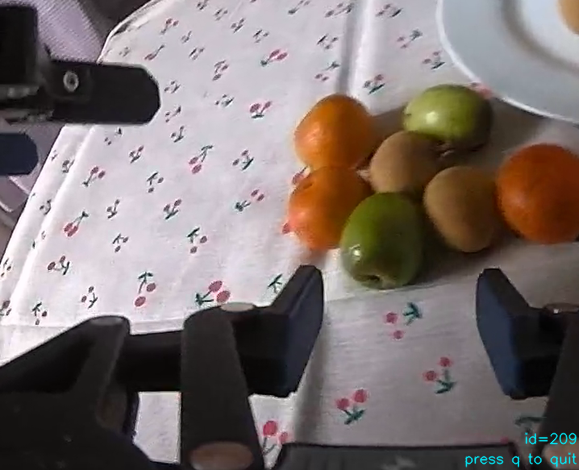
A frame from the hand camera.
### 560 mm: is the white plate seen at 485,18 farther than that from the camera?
No

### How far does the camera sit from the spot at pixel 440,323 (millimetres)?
190 mm

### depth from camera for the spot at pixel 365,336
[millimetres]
201 mm

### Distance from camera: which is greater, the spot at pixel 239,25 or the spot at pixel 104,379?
The spot at pixel 239,25

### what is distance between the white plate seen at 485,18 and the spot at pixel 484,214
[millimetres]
116 mm

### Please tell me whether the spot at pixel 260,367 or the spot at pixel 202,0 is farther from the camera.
The spot at pixel 202,0

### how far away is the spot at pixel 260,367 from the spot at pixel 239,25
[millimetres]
333 mm

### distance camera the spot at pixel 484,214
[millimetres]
185 mm

